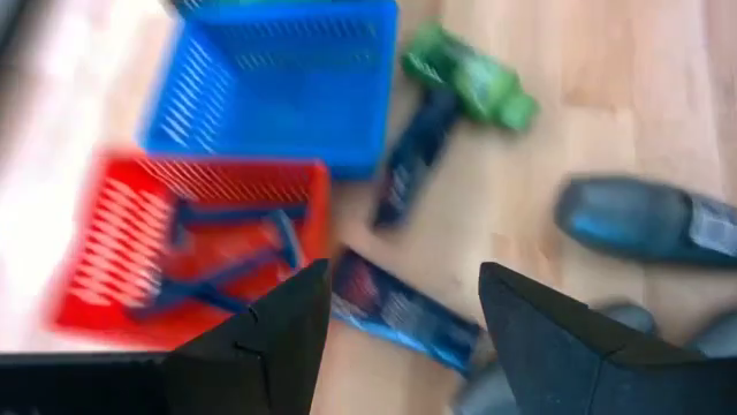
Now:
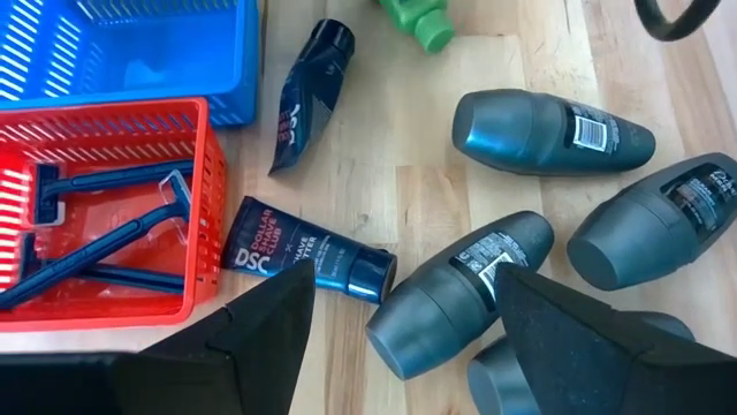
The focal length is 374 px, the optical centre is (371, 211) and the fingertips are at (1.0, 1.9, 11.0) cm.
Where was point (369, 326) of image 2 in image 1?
[456, 400]
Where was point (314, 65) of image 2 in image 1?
[424, 131]
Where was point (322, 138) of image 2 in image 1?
[420, 197]
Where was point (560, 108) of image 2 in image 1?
[679, 202]
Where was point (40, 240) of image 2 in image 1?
[171, 263]
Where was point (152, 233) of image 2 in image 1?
[259, 271]
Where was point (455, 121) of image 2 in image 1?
[558, 199]
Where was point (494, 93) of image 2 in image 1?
[608, 180]
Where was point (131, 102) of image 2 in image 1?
[267, 160]
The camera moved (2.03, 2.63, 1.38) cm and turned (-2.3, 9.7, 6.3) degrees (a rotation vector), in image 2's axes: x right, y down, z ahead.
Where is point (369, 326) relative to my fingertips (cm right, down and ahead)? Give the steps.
In image 1: (456, 400)
Lens distortion: small
Without the rotation = (456, 400) rotated by (2.3, -9.7, -6.3) degrees = (409, 370)
Parallax in y = 370 - 326 = 44 px
Pixels from centre = 370 - 211 = 159 px
Depth = (focal length * move down - pixels from centre * move ahead) / parallax = (374 * 2.63 - 159 * 1.38) / 44 = (983.62 - 219.42) / 44 = 764.2 / 44 = 17.4 cm
Right of the camera = (x - centre x) * depth / focal length = (369 - 371) * 17.4 / 374 = -0.1 cm
Down from the camera = (y - centre y) * depth / focal length = (326 - 211) * 17.4 / 374 = 5.4 cm
From the fingertips = (right, down, depth) - fingertips = (-0.1, 5.4, 17.4) - (1.0, 1.9, 11.0) = (-1.1, 3.5, 6.4) cm
Between the fingers? no
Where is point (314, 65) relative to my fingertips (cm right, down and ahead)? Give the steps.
In image 1: (424, 131)
Lens distortion: small
Without the rotation = (424, 131) rotated by (2.3, -9.7, -6.3) degrees = (351, 114)
Parallax in y = 114 - 65 = 49 px
Pixels from centre = 114 - 211 = -97 px
Depth = (focal length * move down - pixels from centre * move ahead) / parallax = (374 * 2.63 - (-97) * 1.38) / 49 = (983.62 - (-133.86)) / 49 = 1117.48 / 49 = 22.8 cm
Right of the camera = (x - centre x) * depth / focal length = (314 - 371) * 22.8 / 374 = -3.5 cm
Down from the camera = (y - centre y) * depth / focal length = (65 - 211) * 22.8 / 374 = -8.9 cm
From the fingertips = (right, down, depth) - fingertips = (-3.5, -8.9, 22.8) - (1.0, 1.9, 11.0) = (-4.5, -10.8, 11.8) cm
Between the fingers? no
